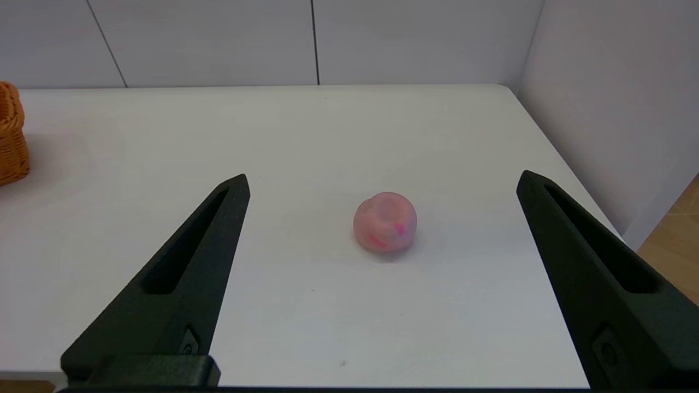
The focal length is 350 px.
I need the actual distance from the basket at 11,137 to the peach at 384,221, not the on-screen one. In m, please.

That's roughly 0.502 meters.

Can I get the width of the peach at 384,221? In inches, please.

roughly 2.5 inches

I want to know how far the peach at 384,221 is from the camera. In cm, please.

Looks like 33.9 centimeters.

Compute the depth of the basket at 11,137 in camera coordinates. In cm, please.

Estimated at 46.0 centimeters.

